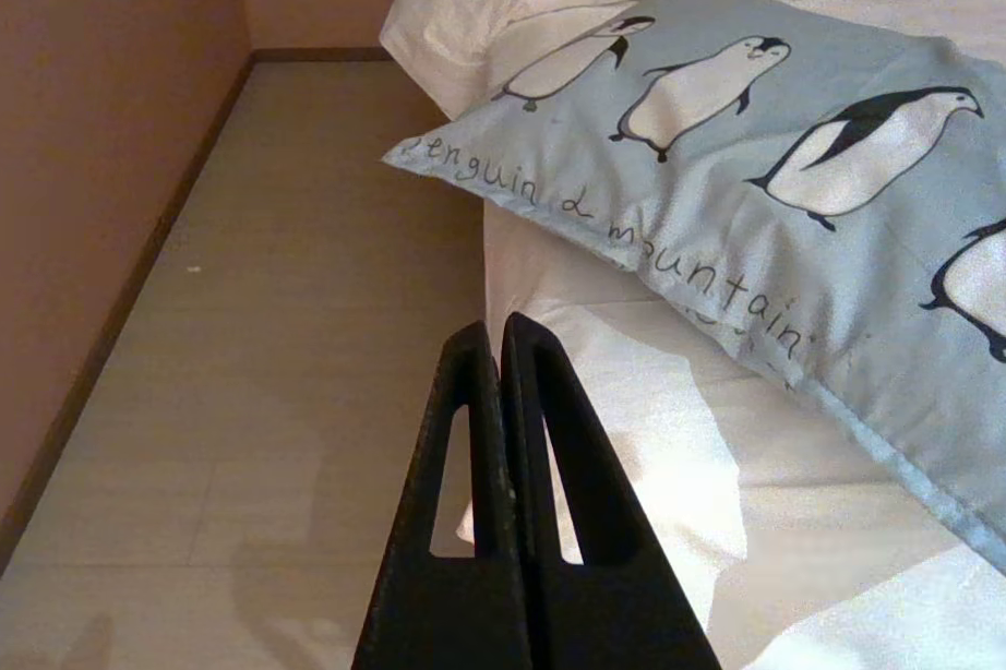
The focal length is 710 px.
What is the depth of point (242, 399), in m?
1.254
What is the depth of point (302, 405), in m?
1.242
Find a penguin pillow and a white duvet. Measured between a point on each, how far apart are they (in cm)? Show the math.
Penguin pillow: at (857, 191), depth ≈ 38.6 cm
White duvet: at (891, 651), depth ≈ 42.4 cm
Difference across the image ≈ 27.0 cm
Depth difference = 42.4 - 38.6 = 3.8 cm
Distance = √(difference across the image² + depth difference²) = √(27.0² + 3.8²) = 27.3 cm
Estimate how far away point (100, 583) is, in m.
1.023
